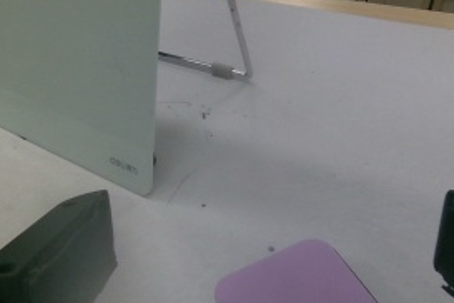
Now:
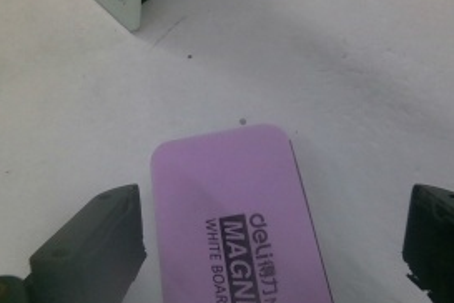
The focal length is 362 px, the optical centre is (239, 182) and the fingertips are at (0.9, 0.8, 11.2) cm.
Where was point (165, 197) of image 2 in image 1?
out of view
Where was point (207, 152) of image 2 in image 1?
[265, 276]
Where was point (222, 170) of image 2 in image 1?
[285, 289]
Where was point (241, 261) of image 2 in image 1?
out of view
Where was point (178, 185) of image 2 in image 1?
out of view
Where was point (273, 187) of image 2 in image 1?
[338, 292]
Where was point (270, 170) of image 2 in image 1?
[328, 278]
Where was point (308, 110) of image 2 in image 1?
[324, 226]
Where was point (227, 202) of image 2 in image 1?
out of view
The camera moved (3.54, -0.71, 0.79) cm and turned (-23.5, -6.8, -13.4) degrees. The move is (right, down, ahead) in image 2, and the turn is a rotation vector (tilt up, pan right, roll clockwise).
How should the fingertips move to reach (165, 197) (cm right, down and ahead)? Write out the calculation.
In image 1: out of view, so can't triangulate
Depth ≈ 12.3 cm
Right of the camera = (x - centre x) * depth / focal length = (165 - 239) * 12.3 / 362 = -2.5 cm
Down from the camera = (y - centre y) * depth / focal length = (197 - 182) * 12.3 / 362 = 0.5 cm
Offset = (right, down, depth) - fingertips = (-2.5, 0.5, 12.3) - (0.9, 0.8, 11.2) = (-3.4, -0.3, 1.1) cm
Is that point where the fingertips would close? maybe
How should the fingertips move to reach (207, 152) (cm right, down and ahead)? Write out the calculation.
In image 1: (265, 276)
Lens distortion: small
With the camera's turn undone = (265, 276) rotated by (23.5, 6.8, 13.4) degrees = (303, 135)
Shift in x = 303 - 207 = 96 px
Pixels from centre = 303 - 239 = 64 px
Depth = (focal length * move right - pixels from centre * move ahead) / shift = (362 * 3.54 - 64 * 0.79) / 96 = (1281.48 - 50.56) / 96 = 1230.92 / 96 = 12.8 cm
Right of the camera = (x - centre x) * depth / focal length = (207 - 239) * 12.8 / 362 = -1.1 cm
Down from the camera = (y - centre y) * depth / focal length = (152 - 182) * 12.8 / 362 = -1.1 cm
Offset = (right, down, depth) - fingertips = (-1.1, -1.1, 12.8) - (0.9, 0.8, 11.2) = (-2.0, -1.9, 1.6) cm
Is that point where the fingertips would close? no
